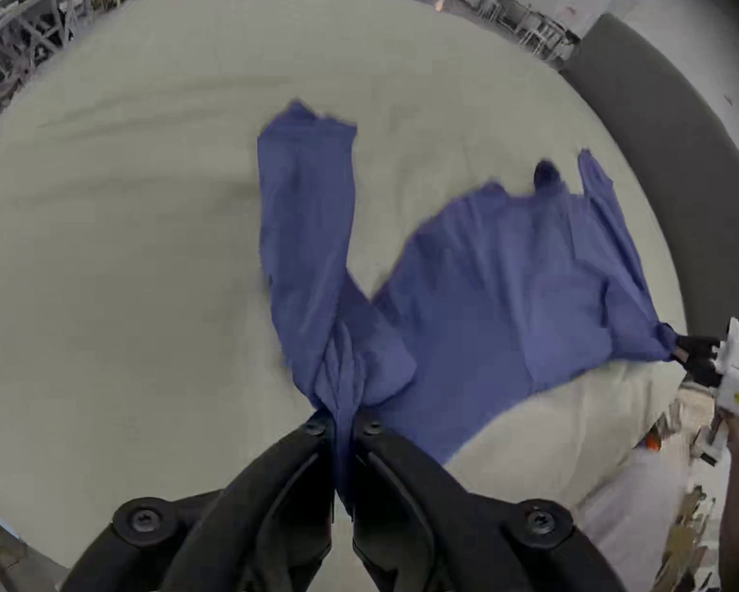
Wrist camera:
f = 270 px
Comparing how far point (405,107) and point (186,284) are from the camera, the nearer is point (186,284).
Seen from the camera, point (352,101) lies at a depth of 276 mm.
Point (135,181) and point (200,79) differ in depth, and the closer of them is point (135,181).
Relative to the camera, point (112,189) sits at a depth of 164 mm.
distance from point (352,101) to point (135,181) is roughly 258 mm
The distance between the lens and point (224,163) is 205 mm.
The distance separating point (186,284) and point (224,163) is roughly 116 mm.
